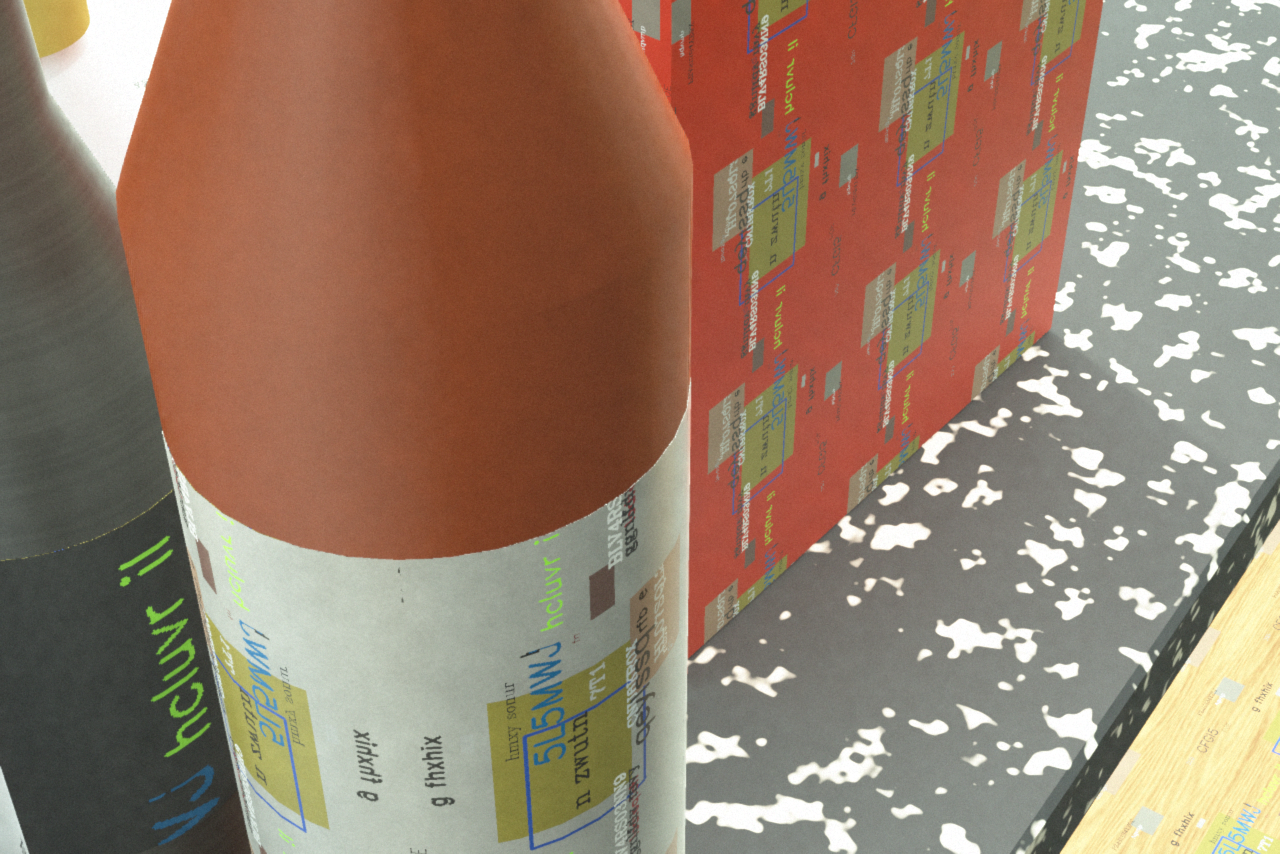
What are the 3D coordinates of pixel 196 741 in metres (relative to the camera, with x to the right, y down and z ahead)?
(-0.079, 0.056, 0.346)

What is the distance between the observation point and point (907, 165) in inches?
16.81

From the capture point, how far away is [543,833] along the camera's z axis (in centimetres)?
29.2

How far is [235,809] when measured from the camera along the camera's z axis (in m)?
0.365

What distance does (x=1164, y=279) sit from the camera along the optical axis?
0.557m

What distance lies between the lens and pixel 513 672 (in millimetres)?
268

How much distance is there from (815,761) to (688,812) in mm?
31

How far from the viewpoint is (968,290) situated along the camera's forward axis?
48.2cm

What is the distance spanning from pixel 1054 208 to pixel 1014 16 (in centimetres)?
7.8

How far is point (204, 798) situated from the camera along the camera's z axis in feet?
1.163

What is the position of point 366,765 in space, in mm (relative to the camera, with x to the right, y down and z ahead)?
(-39, 49, 278)

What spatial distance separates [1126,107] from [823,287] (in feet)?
0.835

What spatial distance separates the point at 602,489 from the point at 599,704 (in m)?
0.041

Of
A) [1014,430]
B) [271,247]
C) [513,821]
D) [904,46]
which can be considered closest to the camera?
[271,247]

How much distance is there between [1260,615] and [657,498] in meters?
1.616

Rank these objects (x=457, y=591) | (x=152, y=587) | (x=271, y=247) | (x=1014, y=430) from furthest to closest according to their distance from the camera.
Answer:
(x=1014, y=430) > (x=152, y=587) > (x=457, y=591) > (x=271, y=247)

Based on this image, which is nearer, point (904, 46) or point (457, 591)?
point (457, 591)

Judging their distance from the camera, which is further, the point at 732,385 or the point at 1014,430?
the point at 1014,430

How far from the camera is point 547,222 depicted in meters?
0.230

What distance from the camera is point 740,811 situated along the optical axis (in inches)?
16.09

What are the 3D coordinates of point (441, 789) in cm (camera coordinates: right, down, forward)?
(-2.9, 5.2, 28.0)

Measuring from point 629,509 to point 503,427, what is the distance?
0.099 ft
